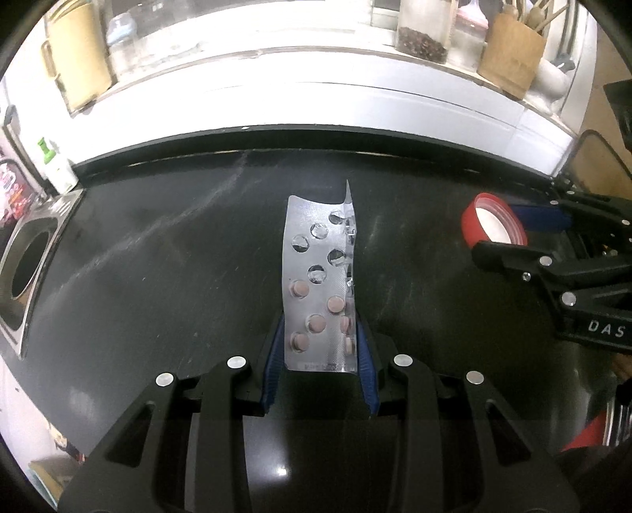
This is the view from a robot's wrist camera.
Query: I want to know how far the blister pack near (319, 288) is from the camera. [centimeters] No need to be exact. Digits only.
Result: 12
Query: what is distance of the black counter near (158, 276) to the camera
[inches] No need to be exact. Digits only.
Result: 10
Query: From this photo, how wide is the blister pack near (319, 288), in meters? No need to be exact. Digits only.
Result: 0.04
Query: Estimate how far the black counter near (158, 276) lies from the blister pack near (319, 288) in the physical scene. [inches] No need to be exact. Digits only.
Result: 9
